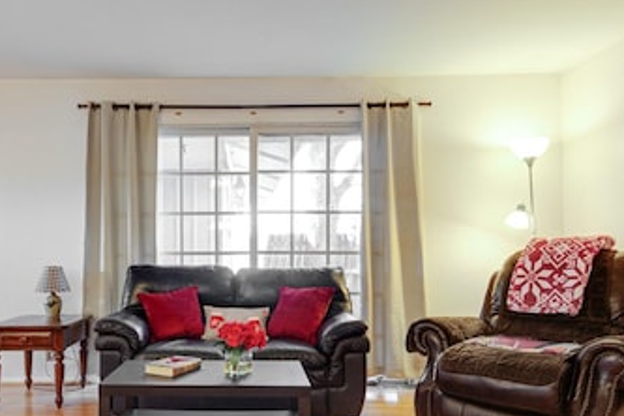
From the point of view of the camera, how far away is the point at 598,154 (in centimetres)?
460

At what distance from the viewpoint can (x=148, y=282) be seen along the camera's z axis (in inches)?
165

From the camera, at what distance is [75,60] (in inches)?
167

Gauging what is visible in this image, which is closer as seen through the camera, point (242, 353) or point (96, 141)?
point (242, 353)

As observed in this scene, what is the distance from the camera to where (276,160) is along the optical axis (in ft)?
16.0

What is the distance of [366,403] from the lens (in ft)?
13.6

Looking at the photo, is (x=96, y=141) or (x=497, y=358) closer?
(x=497, y=358)

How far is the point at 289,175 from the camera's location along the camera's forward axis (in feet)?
16.0

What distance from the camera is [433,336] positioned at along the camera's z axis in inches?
140

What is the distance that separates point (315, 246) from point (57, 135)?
227 centimetres

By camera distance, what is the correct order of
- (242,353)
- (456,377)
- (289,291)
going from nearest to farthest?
(242,353) → (456,377) → (289,291)

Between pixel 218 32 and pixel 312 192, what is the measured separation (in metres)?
1.54

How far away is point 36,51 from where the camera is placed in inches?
158

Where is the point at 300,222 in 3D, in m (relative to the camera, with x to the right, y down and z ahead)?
(-0.11, 0.12, 4.86)

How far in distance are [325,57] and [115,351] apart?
2.51 meters

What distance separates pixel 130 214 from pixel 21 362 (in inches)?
57.9

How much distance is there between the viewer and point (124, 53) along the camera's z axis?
13.6 feet

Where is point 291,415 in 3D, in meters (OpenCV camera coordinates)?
(-0.11, 1.07, 2.98)

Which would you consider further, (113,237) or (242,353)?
(113,237)

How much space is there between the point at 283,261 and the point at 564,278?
205 centimetres

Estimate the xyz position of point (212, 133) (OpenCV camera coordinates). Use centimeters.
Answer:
(-82, -59, 482)

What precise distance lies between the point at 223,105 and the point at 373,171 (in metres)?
1.29

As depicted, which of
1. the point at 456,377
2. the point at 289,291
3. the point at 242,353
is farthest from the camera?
the point at 289,291
